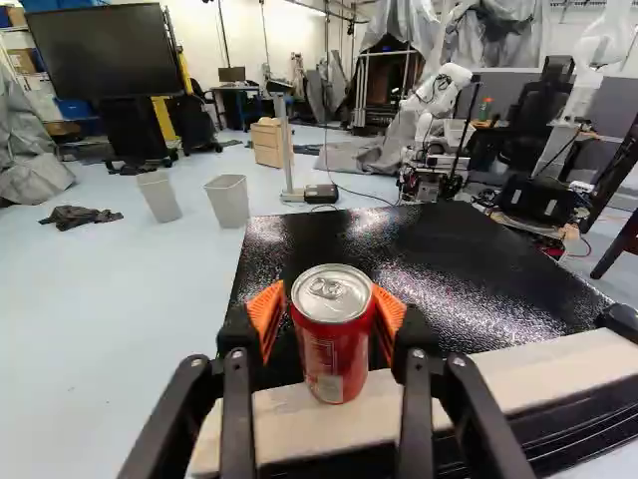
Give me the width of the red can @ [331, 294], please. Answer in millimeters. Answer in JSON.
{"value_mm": 48}
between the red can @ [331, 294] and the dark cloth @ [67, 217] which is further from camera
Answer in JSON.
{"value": "dark cloth"}
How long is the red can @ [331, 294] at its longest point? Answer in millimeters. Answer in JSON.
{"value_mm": 109}
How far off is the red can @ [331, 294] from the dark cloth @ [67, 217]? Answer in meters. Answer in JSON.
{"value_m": 3.017}
